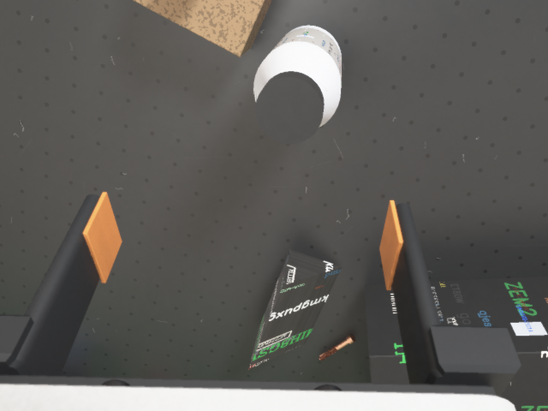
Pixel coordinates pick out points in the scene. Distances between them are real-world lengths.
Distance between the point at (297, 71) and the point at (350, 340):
276 millimeters
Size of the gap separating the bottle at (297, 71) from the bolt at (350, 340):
217 millimeters
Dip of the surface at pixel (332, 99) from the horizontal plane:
70°
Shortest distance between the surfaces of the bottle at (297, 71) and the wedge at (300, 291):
130 millimeters
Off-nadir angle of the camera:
28°
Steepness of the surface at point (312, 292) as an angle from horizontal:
47°
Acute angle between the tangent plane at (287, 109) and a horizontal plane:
0°
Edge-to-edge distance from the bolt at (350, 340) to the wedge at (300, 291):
17 millimeters
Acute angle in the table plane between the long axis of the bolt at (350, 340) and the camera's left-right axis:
45°
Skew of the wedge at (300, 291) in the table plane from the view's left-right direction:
72°
